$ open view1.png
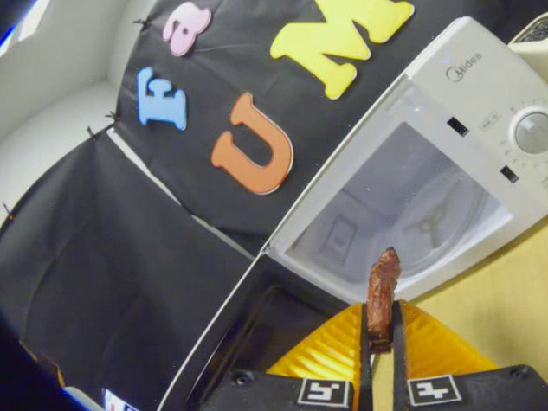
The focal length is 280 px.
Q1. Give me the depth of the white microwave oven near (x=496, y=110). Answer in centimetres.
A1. roughly 15.3cm

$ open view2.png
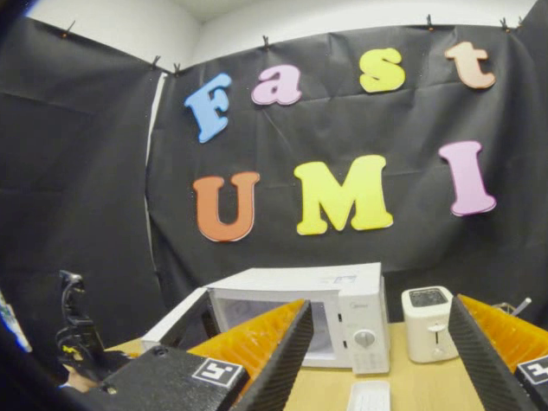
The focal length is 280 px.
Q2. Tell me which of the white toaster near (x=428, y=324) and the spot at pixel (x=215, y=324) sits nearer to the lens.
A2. the white toaster near (x=428, y=324)

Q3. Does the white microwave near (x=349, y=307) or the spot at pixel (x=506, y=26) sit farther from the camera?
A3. the spot at pixel (x=506, y=26)

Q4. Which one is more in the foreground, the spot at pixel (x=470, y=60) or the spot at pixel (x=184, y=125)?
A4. the spot at pixel (x=470, y=60)

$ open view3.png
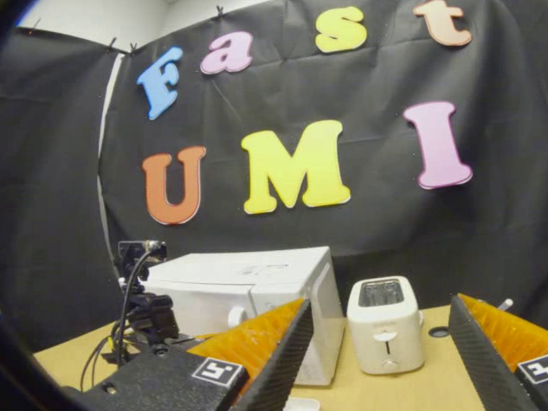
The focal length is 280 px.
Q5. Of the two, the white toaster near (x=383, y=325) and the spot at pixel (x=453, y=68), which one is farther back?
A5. the spot at pixel (x=453, y=68)

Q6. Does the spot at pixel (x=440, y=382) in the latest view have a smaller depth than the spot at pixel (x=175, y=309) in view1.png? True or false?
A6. true

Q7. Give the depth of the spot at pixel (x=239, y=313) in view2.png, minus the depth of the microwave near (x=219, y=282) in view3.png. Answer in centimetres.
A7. 19.0cm

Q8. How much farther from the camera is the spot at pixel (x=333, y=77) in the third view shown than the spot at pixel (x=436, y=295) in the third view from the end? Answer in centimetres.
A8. 51.4cm

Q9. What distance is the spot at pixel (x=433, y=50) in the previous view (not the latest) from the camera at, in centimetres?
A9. roughly 89.5cm

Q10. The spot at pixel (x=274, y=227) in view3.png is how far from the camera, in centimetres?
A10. roughly 90.8cm

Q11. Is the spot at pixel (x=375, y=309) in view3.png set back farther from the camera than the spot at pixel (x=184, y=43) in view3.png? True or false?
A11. false

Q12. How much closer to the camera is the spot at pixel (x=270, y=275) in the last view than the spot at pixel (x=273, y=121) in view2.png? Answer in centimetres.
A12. 65.9cm

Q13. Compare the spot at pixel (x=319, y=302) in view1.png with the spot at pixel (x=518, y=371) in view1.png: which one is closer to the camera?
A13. the spot at pixel (x=518, y=371) in view1.png

